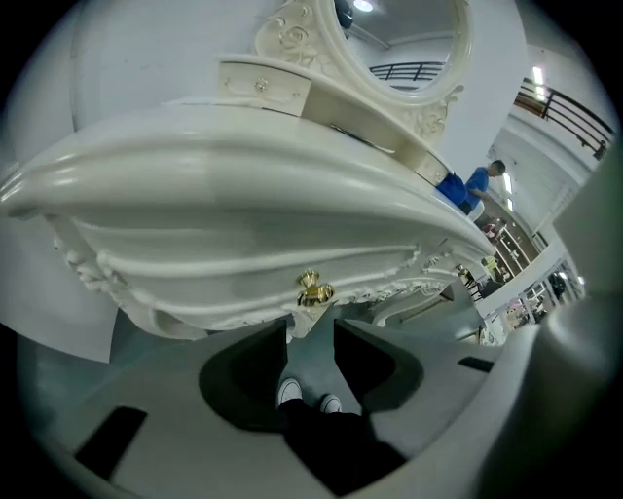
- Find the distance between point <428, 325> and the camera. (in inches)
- ~34.1 inches
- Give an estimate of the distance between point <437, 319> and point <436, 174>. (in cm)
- ~104.9 centimeters
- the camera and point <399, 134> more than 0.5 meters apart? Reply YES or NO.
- NO
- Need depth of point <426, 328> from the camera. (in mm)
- ~868 millimeters
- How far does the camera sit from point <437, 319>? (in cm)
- ~84.3 centimeters
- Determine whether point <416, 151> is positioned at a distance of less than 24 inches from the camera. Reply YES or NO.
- YES
